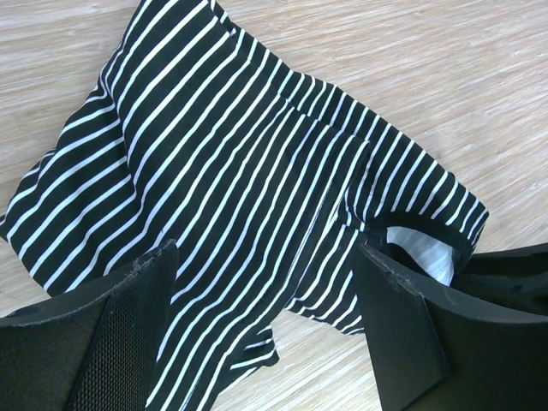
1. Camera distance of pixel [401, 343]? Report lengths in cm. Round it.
9 cm.
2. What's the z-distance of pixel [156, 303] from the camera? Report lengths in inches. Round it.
4 in.
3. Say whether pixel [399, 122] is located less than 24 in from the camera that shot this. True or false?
True.
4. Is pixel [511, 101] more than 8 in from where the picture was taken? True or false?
True.
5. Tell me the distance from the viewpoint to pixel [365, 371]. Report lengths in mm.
272 mm.
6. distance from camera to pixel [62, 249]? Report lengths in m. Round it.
0.17 m.
